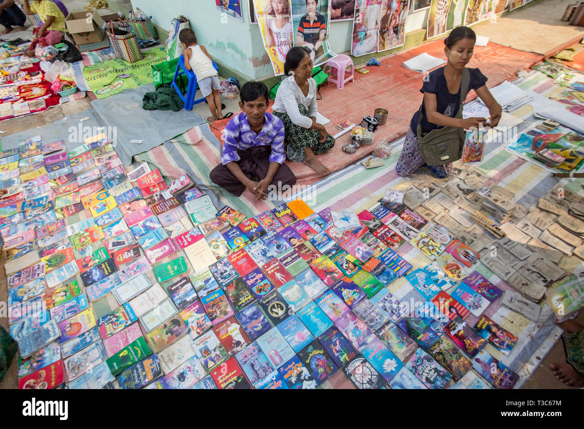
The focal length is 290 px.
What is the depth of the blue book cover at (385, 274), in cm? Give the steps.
Edge pixels: (375, 266), (392, 281)
Real span ≈ 17.4 cm
Span in pixels = √((392 - 375)² + (281 - 266)²) = 23 px
Depth = focal length · real span / span in pixels = 290 · 17.4 / 23 = 219.4 cm
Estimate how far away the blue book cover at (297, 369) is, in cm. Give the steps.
Edge pixels: (292, 357), (315, 388)
Real span ≈ 23.8 cm
Span in pixels = √((315 - 292)² + (388 - 357)²) = 39 px
Depth = focal length · real span / span in pixels = 290 · 23.8 / 39 = 177.0 cm
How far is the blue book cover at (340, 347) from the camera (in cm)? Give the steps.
Edge pixels: (324, 331), (349, 361)
Real span ≈ 25.4 cm
Span in pixels = √((349 - 324)² + (361 - 331)²) = 39 px
Depth = focal length · real span / span in pixels = 290 · 25.4 / 39 = 188.9 cm
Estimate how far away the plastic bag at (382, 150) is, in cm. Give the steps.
Edge pixels: (388, 143), (378, 157)
Real span ≈ 20.0 cm
Span in pixels = √((388 - 378)² + (157 - 143)²) = 17 px
Depth = focal length · real span / span in pixels = 290 · 20.0 / 17 = 341.2 cm
